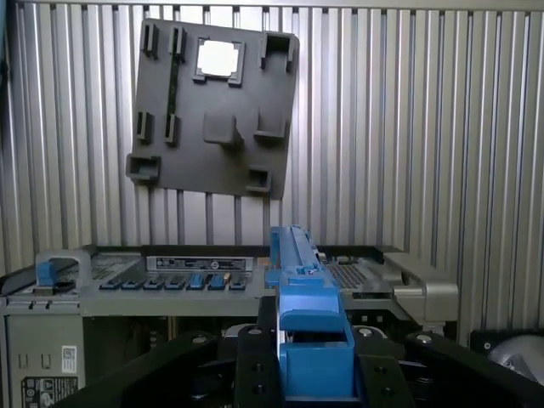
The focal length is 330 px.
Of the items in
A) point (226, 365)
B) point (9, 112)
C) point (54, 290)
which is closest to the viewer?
point (226, 365)

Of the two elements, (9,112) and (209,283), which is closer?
(209,283)

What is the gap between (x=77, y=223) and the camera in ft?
1.495

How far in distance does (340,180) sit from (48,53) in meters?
0.427

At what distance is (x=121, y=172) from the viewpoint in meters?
0.453

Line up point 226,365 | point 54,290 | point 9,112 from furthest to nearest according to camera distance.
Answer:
point 9,112
point 54,290
point 226,365

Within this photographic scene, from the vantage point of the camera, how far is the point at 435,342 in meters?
0.099

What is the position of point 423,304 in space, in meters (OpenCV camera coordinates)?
(0.138, 0.091, 0.303)

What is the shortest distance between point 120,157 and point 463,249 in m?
0.501

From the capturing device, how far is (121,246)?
0.453 meters

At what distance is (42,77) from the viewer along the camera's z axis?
1.445ft

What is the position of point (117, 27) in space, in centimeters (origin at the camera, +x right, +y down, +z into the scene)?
(-20.8, -23.7, 43.9)

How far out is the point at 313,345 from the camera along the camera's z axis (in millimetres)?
94

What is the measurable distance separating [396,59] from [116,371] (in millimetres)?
491

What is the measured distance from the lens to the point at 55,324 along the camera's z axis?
0.963 ft

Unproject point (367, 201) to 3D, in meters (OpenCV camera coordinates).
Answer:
(0.132, -0.006, 0.466)

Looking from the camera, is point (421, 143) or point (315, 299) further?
point (421, 143)

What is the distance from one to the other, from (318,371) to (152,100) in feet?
1.410

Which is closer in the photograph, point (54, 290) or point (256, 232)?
point (54, 290)

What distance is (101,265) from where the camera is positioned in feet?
1.290

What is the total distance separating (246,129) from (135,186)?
0.170 m

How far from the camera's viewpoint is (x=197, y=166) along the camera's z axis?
0.448 meters

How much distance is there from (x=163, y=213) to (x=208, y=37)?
24.1cm
